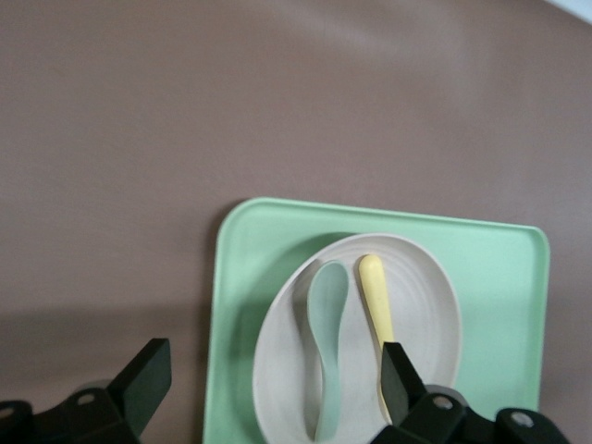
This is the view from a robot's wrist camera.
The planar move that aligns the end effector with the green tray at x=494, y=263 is 0.214 m right and 0.005 m up.
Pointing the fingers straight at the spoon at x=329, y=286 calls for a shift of 0.033 m right and 0.008 m up.
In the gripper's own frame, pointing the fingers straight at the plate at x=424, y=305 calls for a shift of 0.122 m right and 0.023 m down.
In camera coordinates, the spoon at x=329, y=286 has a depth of 0.267 m.
